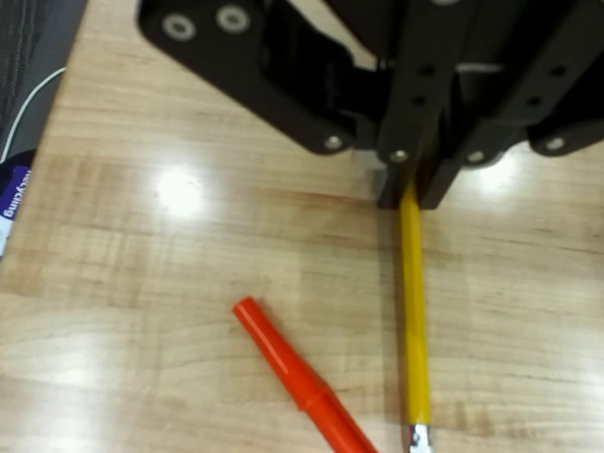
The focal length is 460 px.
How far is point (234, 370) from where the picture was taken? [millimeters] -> 136 millimeters
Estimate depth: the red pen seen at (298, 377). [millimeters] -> 129 millimeters
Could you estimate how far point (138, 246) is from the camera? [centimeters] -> 14.9 centimeters
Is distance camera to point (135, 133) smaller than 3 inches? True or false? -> false
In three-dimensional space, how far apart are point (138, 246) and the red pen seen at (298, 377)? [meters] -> 0.065 meters
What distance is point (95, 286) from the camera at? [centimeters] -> 14.4 centimeters
